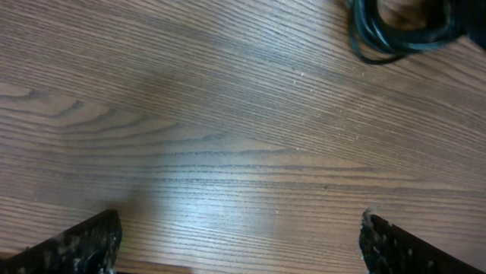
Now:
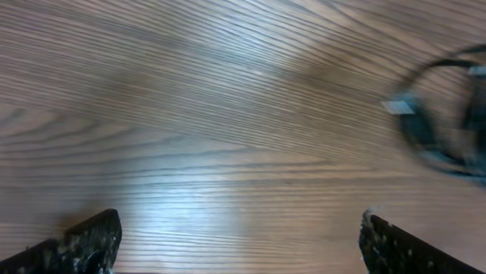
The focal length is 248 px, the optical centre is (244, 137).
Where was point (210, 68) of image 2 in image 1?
[255, 68]
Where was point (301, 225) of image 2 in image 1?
[336, 232]
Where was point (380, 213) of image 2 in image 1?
[423, 227]
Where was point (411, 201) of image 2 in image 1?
[460, 217]
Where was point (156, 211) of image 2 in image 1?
[193, 206]
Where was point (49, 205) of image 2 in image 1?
[97, 192]
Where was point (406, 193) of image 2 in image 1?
[455, 208]
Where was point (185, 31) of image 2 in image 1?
[233, 31]
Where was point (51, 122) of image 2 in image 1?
[104, 115]
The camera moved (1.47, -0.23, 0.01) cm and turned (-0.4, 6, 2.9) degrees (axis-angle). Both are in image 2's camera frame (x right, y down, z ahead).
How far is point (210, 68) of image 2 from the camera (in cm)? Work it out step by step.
In image 1: (255, 68)
Lens distortion: small
Without the rotation = (255, 68) rotated by (0.4, -6, -2.9) degrees = (225, 66)
Disparity in x = 225 - 210 = 15 px
Pixels from centre = 225 - 244 = -19 px
Depth = (focal length * move right - pixels from centre * move ahead) / disparity = (248 * 1.47 - (-19) * 0.01) / 15 = (364.56 - (-0.19)) / 15 = 364.75 / 15 = 24.3 cm
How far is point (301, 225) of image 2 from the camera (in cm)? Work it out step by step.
In image 1: (336, 232)
Lens distortion: small
Without the rotation = (336, 232) rotated by (0.4, -6, -2.9) degrees = (312, 223)
Disparity in x = 312 - 301 = 11 px
Pixels from centre = 312 - 244 = 68 px
Depth = (focal length * move right - pixels from centre * move ahead) / disparity = (248 * 1.47 - 68 * 0.01) / 11 = (364.56 - 0.68) / 11 = 363.88 / 11 = 33.1 cm
